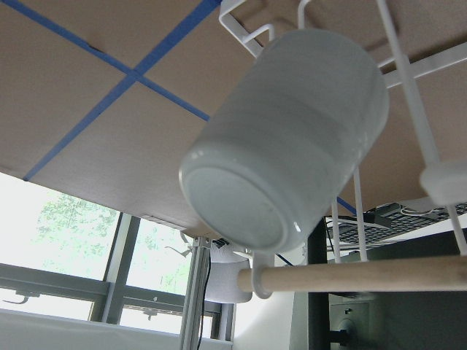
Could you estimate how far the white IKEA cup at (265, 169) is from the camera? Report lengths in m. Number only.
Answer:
0.11
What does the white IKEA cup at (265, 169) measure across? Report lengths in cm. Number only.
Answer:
6
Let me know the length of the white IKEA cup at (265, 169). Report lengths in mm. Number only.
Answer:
100
